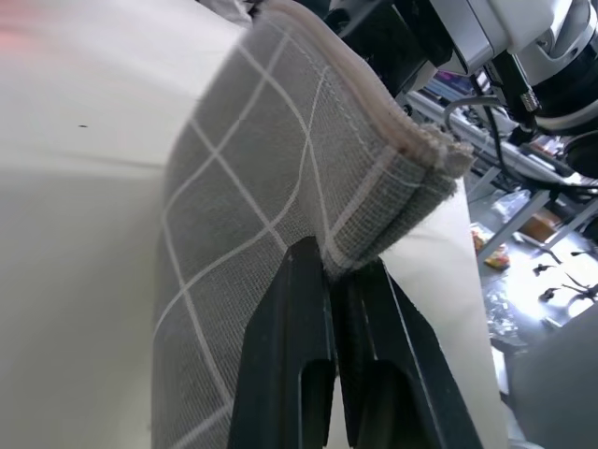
### What is the distance between the camera and the grey checked fabric seen at x=253, y=196 in cm? Number only.
13

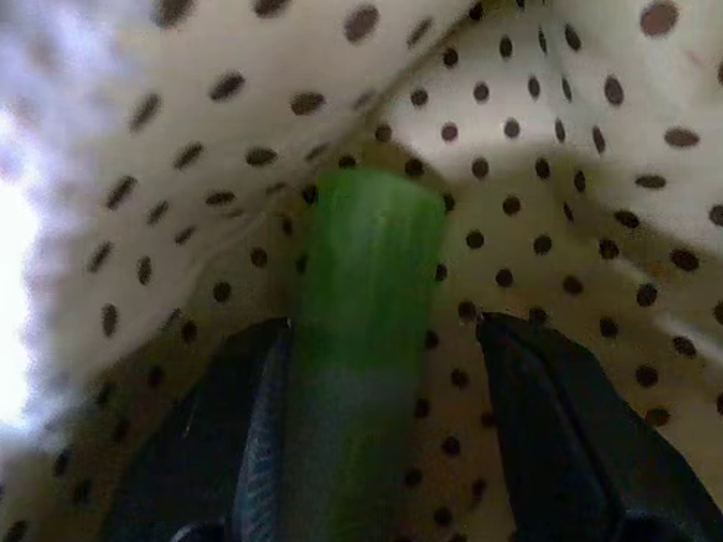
### What is the distance between the camera and the spot at pixel x=453, y=446 in cm? Number only.
10

